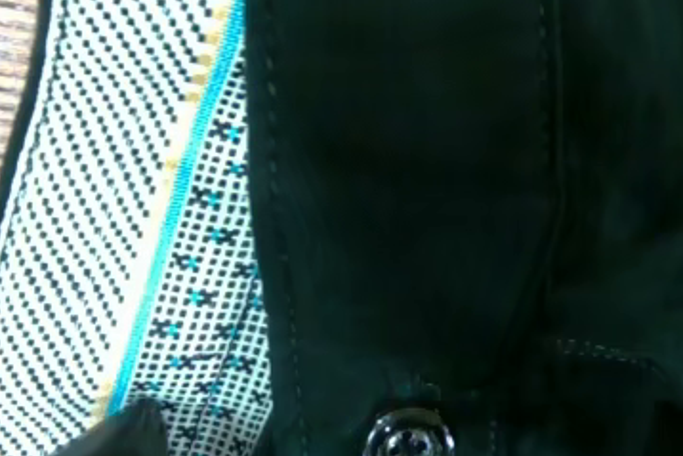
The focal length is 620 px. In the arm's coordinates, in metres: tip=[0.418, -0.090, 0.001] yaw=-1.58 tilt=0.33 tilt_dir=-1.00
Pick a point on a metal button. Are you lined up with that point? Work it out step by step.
Metal button: pixel (407, 451)
Where the gripper would land: (386, 388)
Offset right in the image ≈ 0.003 m
Offset up in the image ≈ -0.013 m
Image right, in the arm's axes = (cos(yaw), sin(yaw)) = (cos(-1.58), sin(-1.58)) = (-0.009, -1.000)
Image up, in the arm's axes = (-sin(yaw), cos(yaw)) = (1.000, -0.009)
Move = offset right * image right + offset up * image up = 0.003 * (-0.009, -1.000) + (-0.013) * (1.000, -0.009) = (-0.013, -0.003) m
Target = tip + move = (0.418, -0.090) + (-0.013, -0.003) = (0.405, -0.093) m
Distance to move = sqrt((-0.013)^2 + (-0.003)^2) = 0.013 m
Lined up (within 0.02 m)? 0.013 < 0.02, so yes
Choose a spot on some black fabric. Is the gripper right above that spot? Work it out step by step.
Black fabric: pixel (636, 84)
Where the gripper would land: (386, 388)
Offset right in the image ≈ 0.048 m
Offset up in the image ≈ 0.049 m
Image right, in the arm's axes = (cos(yaw), sin(yaw)) = (cos(-1.58), sin(-1.58)) = (-0.009, -1.000)
Image up, in the arm's axes = (-sin(yaw), cos(yaw)) = (1.000, -0.009)
Move = offset right * image right + offset up * image up = 0.048 * (-0.009, -1.000) + 0.049 * (1.000, -0.009) = (0.049, -0.048) m
Target = tip + move = (0.418, -0.090) + (0.049, -0.048) = (0.467, -0.138) m
Distance to move = sqrt(0.049^2 + (-0.048)^2) = 0.069 m
Lined up (within 0.02 m)? 0.069 >= 0.02, so no
